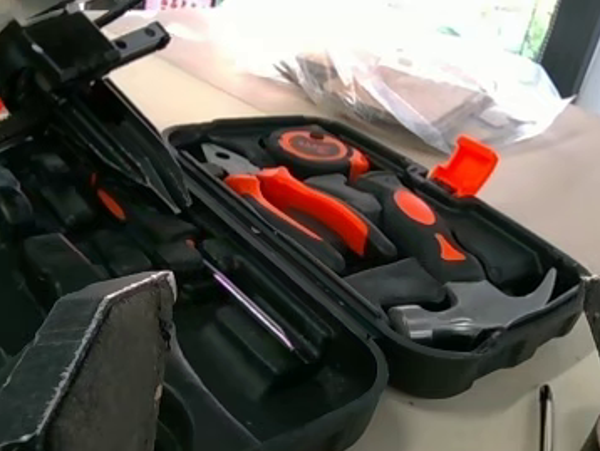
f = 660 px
For this photo, is the spot at pixel (580, 210) or the spot at pixel (57, 163) closer to the camera?
The spot at pixel (57, 163).

Compared with the spot at pixel (347, 237), is the spot at pixel (220, 411) farther from the camera? Return a boolean.
False

What depth does the camera see the spot at pixel (279, 403) at in centimeters?
24.1 cm.

what depth is the spot at pixel (463, 391) at
Answer in centimeters.
27.3 cm.

